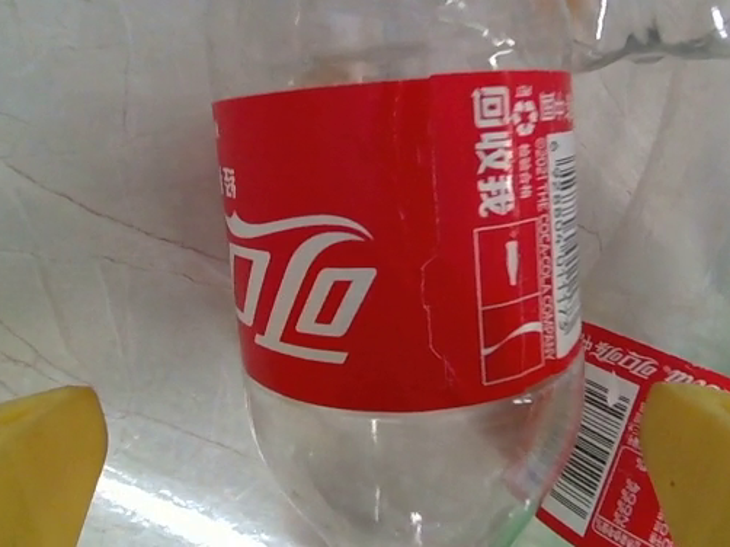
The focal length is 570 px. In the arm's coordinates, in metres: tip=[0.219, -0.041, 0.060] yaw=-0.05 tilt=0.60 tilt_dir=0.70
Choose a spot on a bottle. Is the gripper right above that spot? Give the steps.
Bottle: pixel (391, 256)
Spot straight below the gripper: (287, 345)
Offset right in the picture ≈ -0.003 m
Offset up in the picture ≈ 0.029 m
Picture right, in the arm's axes = (cos(yaw), sin(yaw)) = (cos(-0.05), sin(-0.05)) = (0.999, -0.050)
Picture up, in the arm's axes = (-sin(yaw), cos(yaw)) = (0.050, 0.999)
Move = offset right * picture right + offset up * picture up = -0.003 * (0.999, -0.050) + 0.029 * (0.050, 0.999) = (-0.002, 0.029) m
Target = tip + move = (0.219, -0.041) + (-0.002, 0.029) = (0.217, -0.012) m
Distance to move = sqrt((-0.002)^2 + 0.029^2) = 0.029 m
Lined up (within 0.02 m)? 0.029 >= 0.02, so no
